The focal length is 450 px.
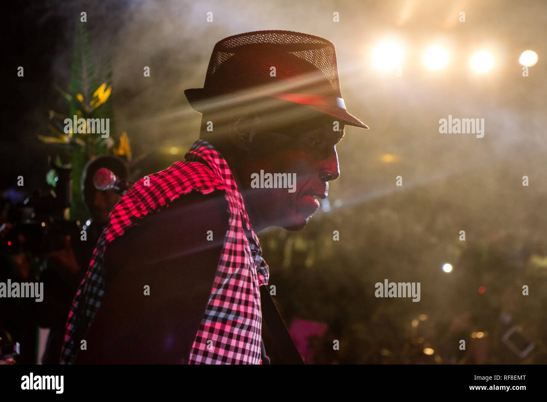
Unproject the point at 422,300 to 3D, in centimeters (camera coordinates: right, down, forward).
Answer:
(248, 165, 756)

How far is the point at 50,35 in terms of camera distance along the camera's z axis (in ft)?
16.6

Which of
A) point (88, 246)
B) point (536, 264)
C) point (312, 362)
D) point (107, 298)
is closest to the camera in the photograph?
point (107, 298)

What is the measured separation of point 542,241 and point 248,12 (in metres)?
6.00

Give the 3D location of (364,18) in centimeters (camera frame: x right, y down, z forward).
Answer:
(110, -219, 546)

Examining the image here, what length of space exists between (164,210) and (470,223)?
7.78 metres

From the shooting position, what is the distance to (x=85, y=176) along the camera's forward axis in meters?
3.66

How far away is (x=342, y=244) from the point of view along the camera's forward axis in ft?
26.3

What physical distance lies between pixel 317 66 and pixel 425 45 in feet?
16.0

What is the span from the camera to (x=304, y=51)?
5.51 ft

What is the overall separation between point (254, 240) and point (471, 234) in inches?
283

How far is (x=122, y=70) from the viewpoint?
5.62m

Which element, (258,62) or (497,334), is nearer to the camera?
(258,62)

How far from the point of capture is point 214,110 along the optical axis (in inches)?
61.4

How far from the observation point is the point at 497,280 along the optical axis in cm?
697

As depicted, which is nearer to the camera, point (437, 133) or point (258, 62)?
point (258, 62)

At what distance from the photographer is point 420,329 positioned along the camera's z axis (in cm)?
636

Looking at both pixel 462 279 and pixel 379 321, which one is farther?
pixel 462 279

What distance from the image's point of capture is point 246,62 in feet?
5.24

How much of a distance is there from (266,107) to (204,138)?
0.82 ft

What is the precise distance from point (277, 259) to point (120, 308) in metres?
6.58

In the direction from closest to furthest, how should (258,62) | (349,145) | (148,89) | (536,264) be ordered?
(258,62), (148,89), (536,264), (349,145)

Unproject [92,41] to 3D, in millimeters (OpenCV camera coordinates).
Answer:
(-2115, -1864, 5316)
